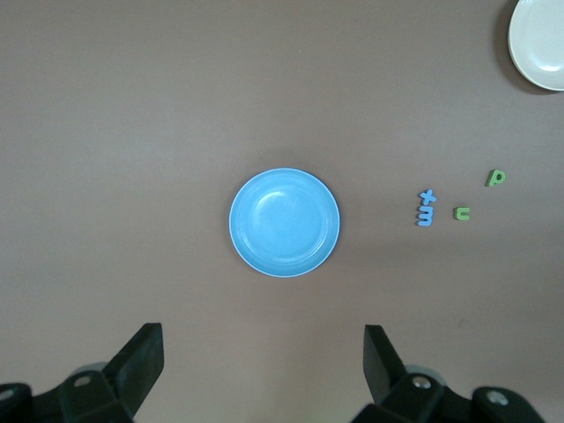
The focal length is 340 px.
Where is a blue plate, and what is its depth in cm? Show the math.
Position in the image: (284, 222)
Edges: (228, 222), (339, 222)
Size in the image = 339 - 228 = 111 px
Actual size ≈ 20.0 cm
Depth = focal length * actual size / size in the image = 340 * 20.0 / 111 = 61.3 cm
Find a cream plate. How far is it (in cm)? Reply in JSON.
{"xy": [539, 40], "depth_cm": 58.5}
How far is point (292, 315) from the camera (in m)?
0.666
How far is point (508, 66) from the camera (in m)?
0.606
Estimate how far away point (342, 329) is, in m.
0.670
